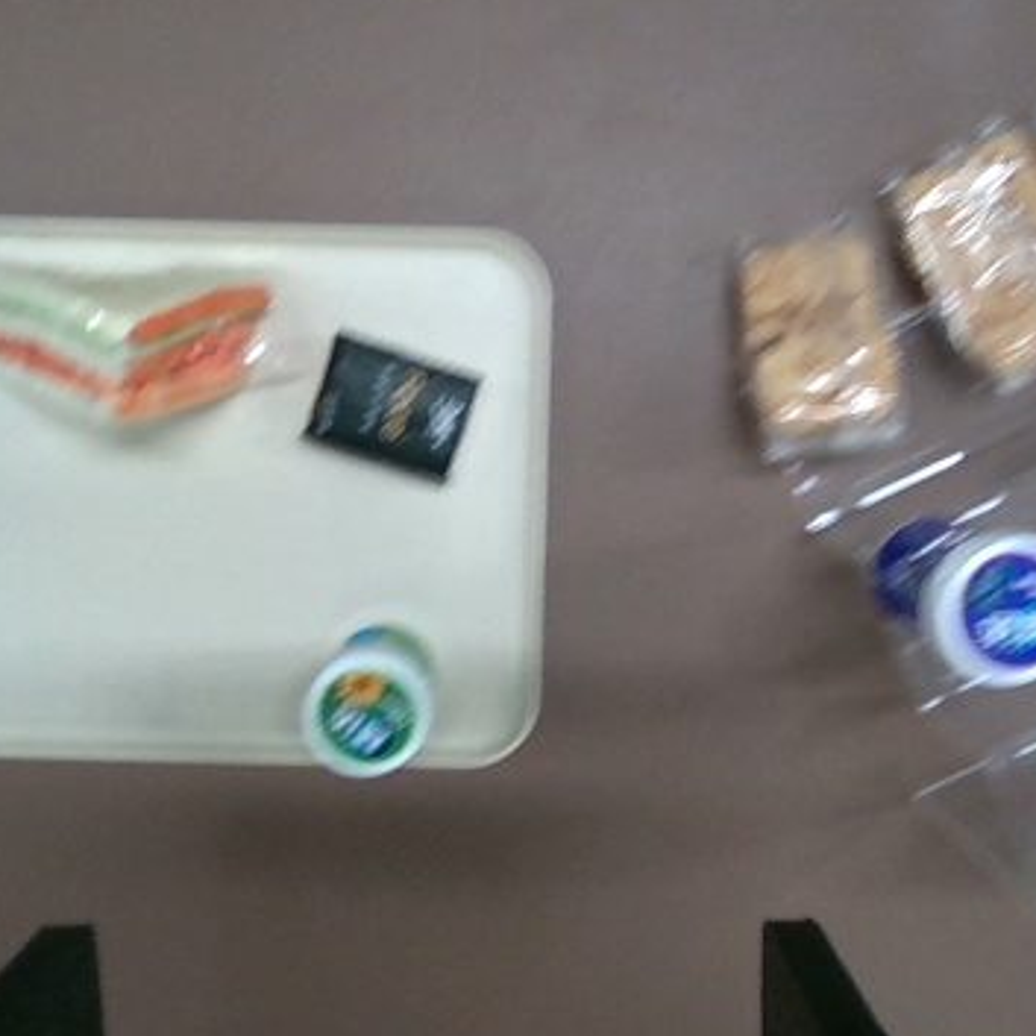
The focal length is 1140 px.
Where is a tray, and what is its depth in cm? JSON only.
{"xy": [19, 585], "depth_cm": 57.3}
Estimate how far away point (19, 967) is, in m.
0.124
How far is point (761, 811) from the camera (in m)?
0.595
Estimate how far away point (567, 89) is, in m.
0.550
